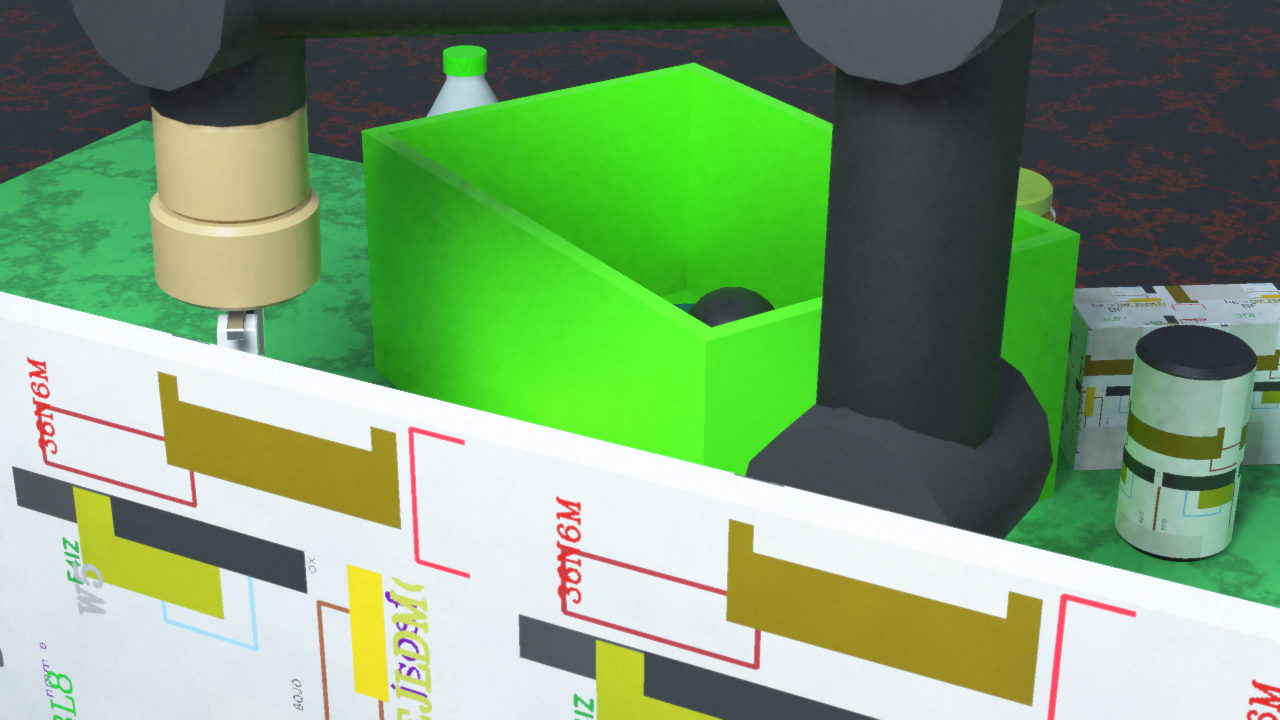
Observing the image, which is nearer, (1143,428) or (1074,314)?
(1143,428)

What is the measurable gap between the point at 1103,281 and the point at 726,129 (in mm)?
1798

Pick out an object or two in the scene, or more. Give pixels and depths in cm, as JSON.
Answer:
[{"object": "can", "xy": [1184, 442], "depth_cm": 115.6}]

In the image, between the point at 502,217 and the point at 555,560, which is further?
the point at 502,217

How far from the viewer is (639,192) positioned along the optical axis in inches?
57.95

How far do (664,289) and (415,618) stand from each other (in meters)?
0.689

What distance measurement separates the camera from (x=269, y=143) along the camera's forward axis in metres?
1.006

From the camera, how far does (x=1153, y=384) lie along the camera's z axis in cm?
115.5

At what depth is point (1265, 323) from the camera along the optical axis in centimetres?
125.4

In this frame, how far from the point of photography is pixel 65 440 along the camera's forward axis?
2.995 ft

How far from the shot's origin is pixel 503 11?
0.882 meters

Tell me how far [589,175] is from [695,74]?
10.3 cm

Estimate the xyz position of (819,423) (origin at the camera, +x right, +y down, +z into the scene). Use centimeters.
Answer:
(7.3, 2.6, 85.1)

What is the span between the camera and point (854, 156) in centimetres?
81.4

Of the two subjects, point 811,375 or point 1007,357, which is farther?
point 1007,357

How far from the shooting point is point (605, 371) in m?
1.151

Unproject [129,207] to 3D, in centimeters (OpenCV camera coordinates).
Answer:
(-40.9, -12.2, 168.1)

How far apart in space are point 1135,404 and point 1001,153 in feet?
1.331
